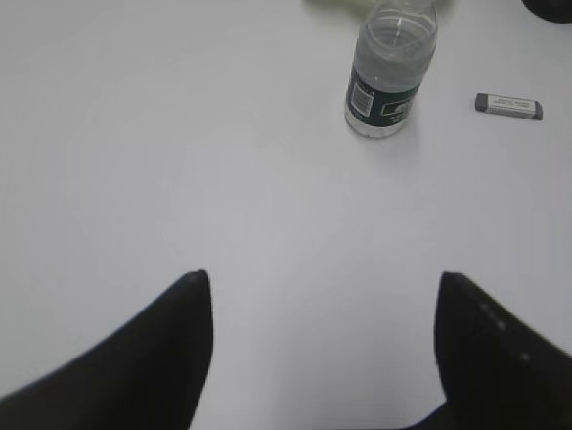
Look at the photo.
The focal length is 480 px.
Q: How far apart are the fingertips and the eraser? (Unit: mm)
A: My estimate: 389 mm.
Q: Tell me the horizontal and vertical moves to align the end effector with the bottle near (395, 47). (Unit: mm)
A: 55 mm to the right and 40 mm up, then it's aligned.
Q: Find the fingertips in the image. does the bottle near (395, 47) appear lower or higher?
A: The bottle near (395, 47) is higher in the image.
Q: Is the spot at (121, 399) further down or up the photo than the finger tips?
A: The spot at (121, 399) is further down in the photo.
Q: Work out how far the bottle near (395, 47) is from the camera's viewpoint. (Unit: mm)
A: I'd estimate 339 mm.
